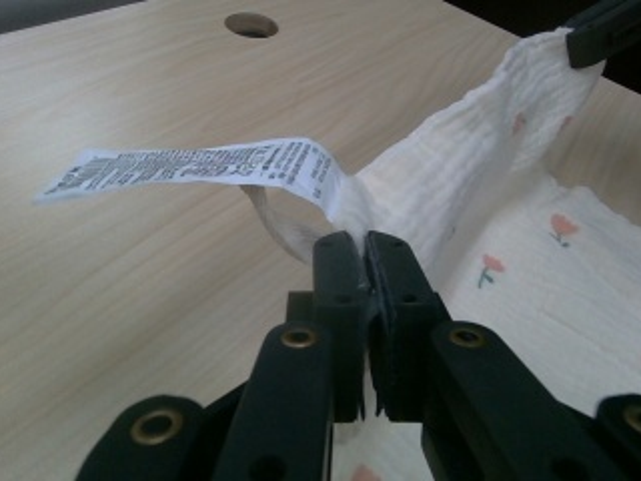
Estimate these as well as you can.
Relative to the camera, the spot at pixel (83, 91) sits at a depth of 29 cm.
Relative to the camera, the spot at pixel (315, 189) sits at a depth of 14 cm.
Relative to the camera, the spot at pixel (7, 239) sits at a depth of 21 cm.
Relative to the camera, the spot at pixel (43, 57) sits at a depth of 31 cm.
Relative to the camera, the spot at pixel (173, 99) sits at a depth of 30 cm.
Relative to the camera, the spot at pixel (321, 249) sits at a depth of 10 cm.
